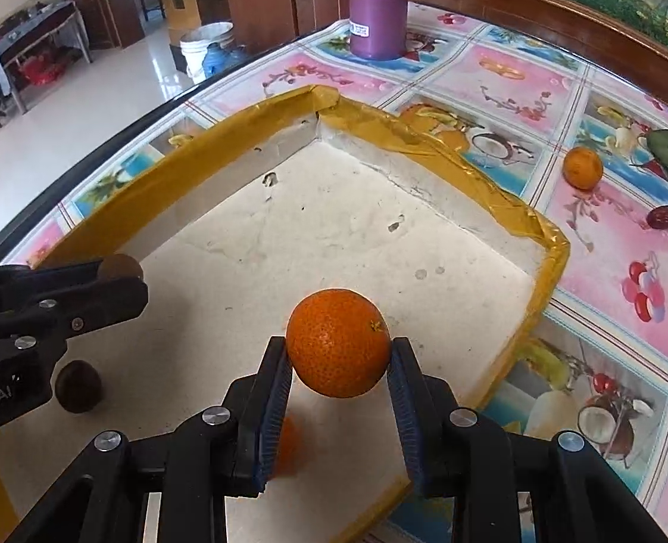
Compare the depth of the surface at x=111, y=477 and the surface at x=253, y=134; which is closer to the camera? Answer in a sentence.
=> The nearer one is the surface at x=111, y=477.
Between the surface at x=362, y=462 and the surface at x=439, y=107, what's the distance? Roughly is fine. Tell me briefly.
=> Just about 272 mm.
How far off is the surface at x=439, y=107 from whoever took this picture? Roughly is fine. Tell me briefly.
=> About 280 mm.
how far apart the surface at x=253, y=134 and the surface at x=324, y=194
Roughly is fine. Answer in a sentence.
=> It comes to 57 mm.
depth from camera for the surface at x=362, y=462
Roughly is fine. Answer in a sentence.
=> That's 139 mm.
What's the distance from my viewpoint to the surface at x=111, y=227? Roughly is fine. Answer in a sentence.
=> The surface at x=111, y=227 sits about 175 mm away.
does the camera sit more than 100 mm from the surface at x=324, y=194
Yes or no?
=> yes
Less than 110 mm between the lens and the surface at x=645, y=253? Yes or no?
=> no
